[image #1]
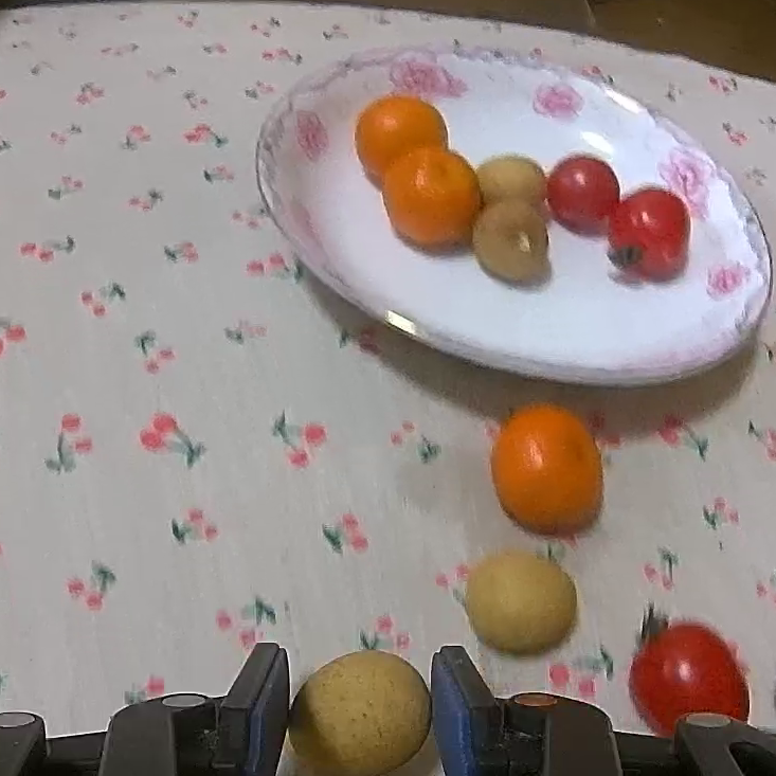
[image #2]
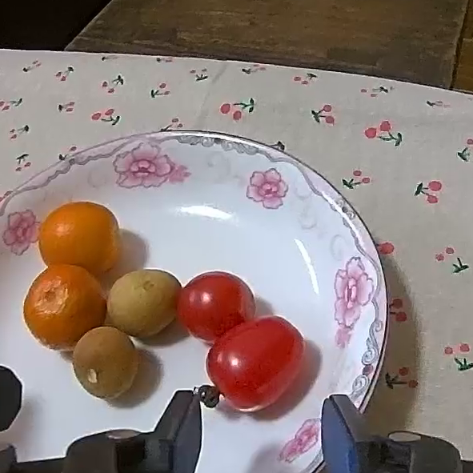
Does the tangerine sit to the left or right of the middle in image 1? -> Right
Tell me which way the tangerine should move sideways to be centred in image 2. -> Right
